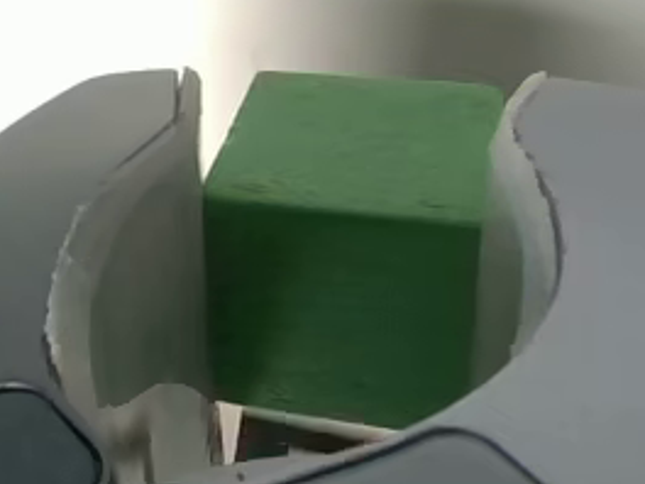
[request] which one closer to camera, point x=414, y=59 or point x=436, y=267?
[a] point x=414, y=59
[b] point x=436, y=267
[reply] b
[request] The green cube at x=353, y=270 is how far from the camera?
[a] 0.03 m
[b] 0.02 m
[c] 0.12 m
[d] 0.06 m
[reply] c
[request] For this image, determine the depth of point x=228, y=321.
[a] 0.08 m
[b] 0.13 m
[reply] b
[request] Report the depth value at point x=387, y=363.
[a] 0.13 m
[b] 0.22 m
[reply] a
